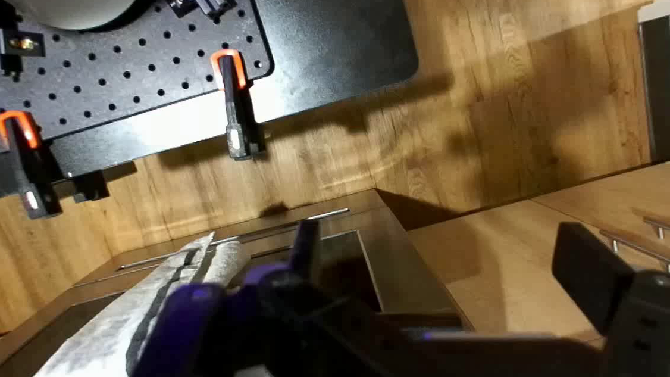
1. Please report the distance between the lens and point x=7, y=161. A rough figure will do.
About 46 centimeters
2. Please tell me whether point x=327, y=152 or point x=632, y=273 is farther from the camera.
Point x=327, y=152
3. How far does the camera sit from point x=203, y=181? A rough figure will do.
About 133 centimeters
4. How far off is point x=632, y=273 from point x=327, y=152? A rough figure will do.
About 123 centimeters
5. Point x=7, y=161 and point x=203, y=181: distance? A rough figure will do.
About 87 centimeters
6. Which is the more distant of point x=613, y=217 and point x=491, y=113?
Point x=491, y=113
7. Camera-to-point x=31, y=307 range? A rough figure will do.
About 136 centimeters
